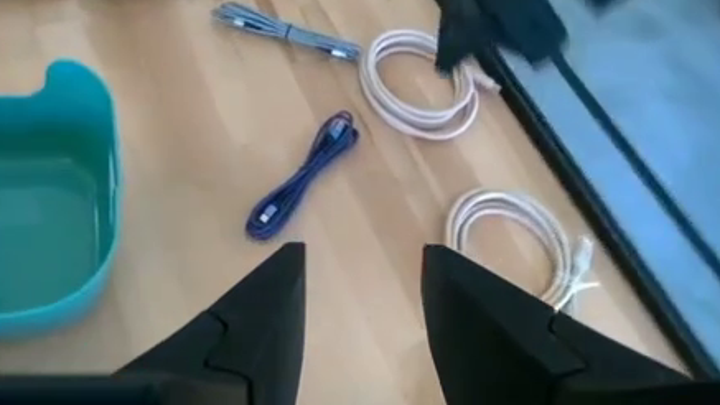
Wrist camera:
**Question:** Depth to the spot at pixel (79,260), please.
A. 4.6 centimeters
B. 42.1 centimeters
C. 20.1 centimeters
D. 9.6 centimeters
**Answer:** B. 42.1 centimeters

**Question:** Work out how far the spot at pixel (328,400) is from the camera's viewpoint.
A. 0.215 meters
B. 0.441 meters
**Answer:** B. 0.441 meters

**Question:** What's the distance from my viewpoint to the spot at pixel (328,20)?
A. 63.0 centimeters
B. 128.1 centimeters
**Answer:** A. 63.0 centimeters

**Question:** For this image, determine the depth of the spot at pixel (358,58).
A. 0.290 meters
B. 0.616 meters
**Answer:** B. 0.616 meters

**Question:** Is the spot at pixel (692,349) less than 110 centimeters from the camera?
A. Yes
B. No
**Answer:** A. Yes

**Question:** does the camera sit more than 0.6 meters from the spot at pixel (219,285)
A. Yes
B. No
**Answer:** B. No

